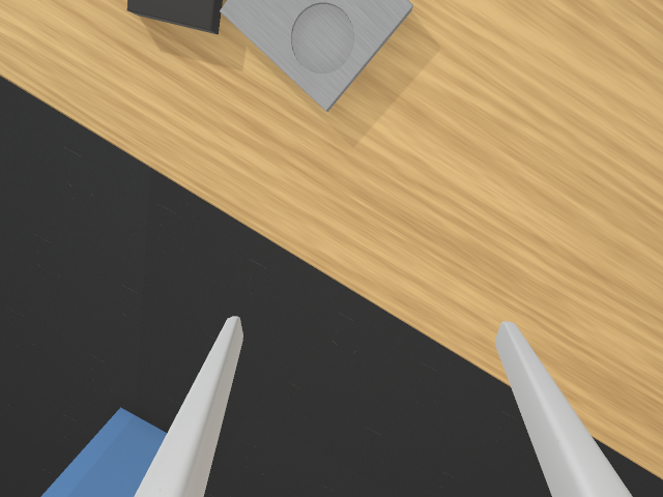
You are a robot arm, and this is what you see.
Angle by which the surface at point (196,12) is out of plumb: 90°
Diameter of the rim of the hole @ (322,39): 2 in
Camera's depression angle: 71°
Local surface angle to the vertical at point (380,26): 90°
